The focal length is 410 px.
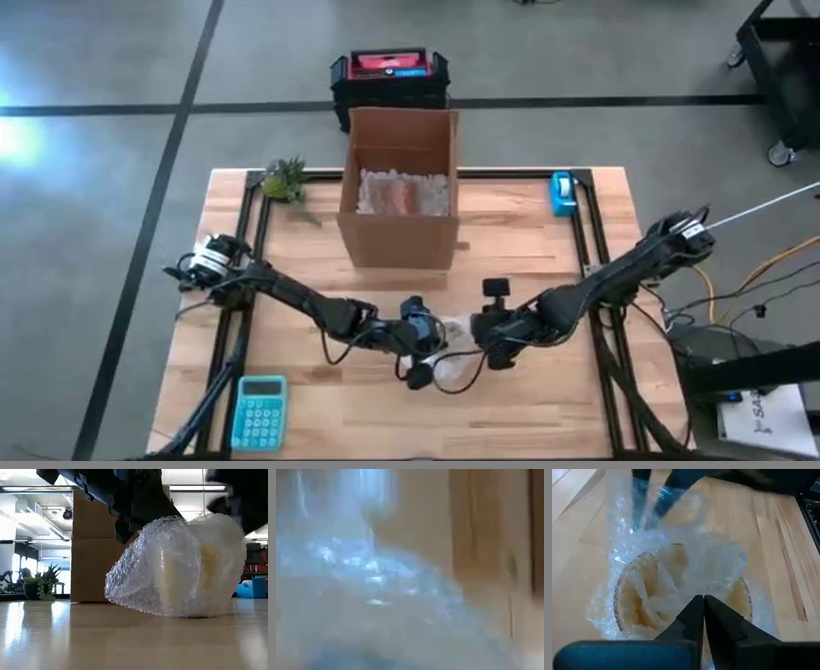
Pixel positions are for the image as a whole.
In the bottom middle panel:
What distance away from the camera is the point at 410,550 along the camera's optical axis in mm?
210

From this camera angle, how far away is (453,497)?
23.7 centimetres

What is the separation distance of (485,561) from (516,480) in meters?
0.057

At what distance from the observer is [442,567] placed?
0.221 meters

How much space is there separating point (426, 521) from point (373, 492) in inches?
1.33

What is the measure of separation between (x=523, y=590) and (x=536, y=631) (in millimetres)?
26

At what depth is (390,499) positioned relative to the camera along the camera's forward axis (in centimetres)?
20.8

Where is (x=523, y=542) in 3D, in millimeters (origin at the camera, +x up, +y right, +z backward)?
(15, 64, -259)

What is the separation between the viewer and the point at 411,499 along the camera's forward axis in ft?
0.711

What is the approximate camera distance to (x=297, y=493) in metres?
0.183

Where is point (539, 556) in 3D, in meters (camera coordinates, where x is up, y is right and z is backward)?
(0.007, 0.072, -0.257)

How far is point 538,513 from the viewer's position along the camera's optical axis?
0.261m

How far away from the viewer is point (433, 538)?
222 mm

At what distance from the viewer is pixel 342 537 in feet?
0.624

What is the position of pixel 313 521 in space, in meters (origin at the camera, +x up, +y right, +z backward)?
(0.022, -0.045, -0.185)
